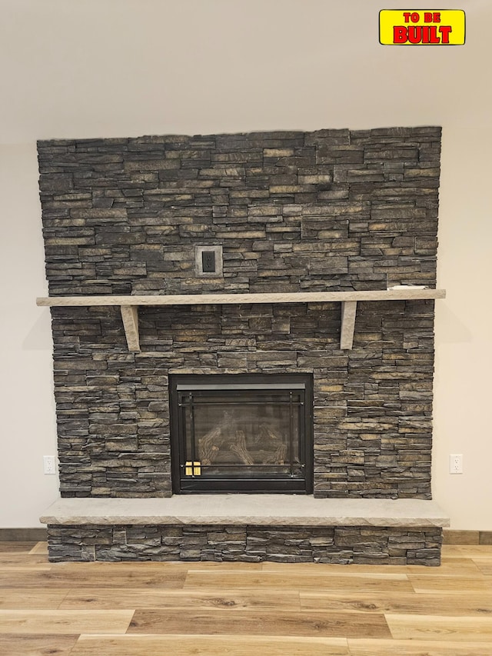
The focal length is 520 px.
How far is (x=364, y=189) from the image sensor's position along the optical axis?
269 centimetres

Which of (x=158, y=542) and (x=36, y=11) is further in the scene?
(x=158, y=542)

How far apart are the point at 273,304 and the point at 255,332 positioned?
0.18 meters

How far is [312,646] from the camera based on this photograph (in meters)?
2.07

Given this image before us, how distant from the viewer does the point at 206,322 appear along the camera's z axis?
2.81 meters

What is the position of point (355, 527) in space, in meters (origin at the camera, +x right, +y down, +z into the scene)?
(0.56, 1.02, 2.65)

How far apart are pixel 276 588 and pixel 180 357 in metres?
1.24

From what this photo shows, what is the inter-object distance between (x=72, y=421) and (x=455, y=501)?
217 cm

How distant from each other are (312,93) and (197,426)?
1816mm

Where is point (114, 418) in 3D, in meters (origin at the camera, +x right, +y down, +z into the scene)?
(-0.73, 0.50, 2.88)

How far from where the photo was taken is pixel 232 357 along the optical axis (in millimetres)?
2824

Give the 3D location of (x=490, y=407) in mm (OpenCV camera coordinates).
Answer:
(1328, 431, 2824)

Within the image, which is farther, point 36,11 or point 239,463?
point 239,463

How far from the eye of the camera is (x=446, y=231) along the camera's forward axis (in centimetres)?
275

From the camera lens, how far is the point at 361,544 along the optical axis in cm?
266

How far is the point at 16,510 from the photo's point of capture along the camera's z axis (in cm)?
300

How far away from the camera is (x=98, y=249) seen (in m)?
2.79

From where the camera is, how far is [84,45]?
2.05 meters

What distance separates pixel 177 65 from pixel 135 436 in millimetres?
1867

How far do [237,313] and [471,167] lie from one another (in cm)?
144
